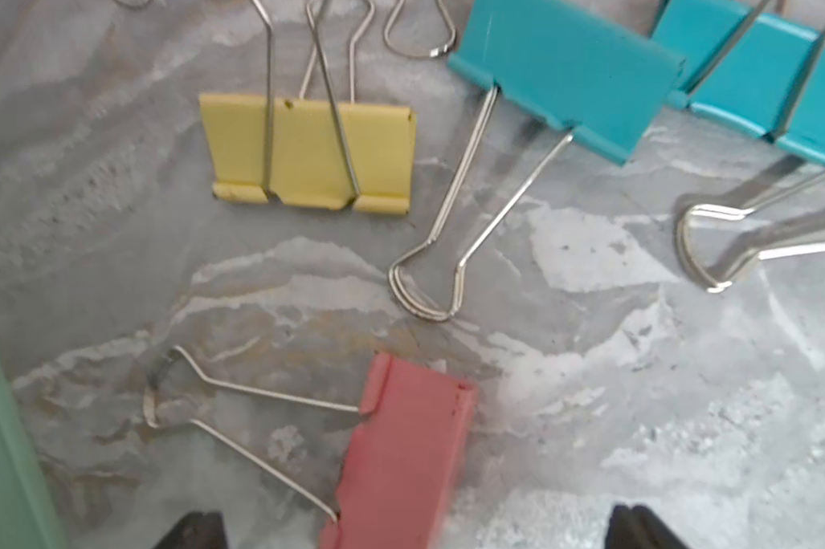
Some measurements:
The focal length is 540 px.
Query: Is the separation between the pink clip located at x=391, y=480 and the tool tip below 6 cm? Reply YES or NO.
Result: YES
